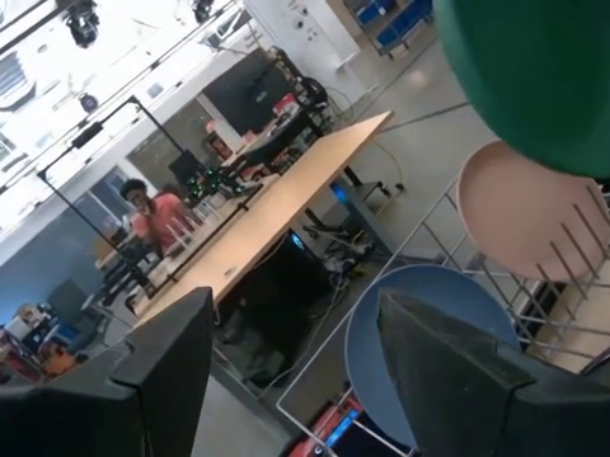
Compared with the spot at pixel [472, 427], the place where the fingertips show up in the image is higher.
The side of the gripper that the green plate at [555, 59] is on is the right.
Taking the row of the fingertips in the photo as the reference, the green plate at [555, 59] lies above it.
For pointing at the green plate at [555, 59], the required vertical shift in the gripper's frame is up.
